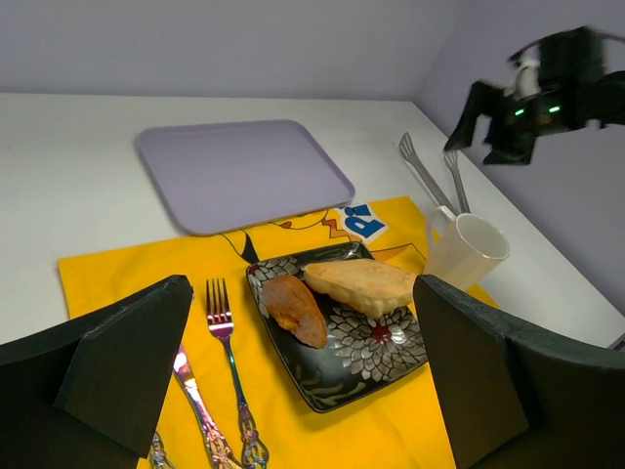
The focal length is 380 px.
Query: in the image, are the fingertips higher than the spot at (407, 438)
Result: Yes.
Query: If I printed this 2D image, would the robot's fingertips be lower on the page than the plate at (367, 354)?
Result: No.
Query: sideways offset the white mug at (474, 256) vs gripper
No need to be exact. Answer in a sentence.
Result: The lateral shift required before the jaws line up with the white mug at (474, 256) is 8 in to the right.
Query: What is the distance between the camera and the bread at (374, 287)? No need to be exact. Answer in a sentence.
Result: In this image, the depth of the bread at (374, 287) is roughly 18 in.
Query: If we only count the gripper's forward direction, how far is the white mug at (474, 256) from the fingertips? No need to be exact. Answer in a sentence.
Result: In the pointing direction, the distance still to close between the jaws and the white mug at (474, 256) is 8 in.
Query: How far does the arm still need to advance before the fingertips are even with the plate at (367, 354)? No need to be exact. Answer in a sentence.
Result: The forward distance from the fingertips along the tool axis to the plate at (367, 354) is 4 in.
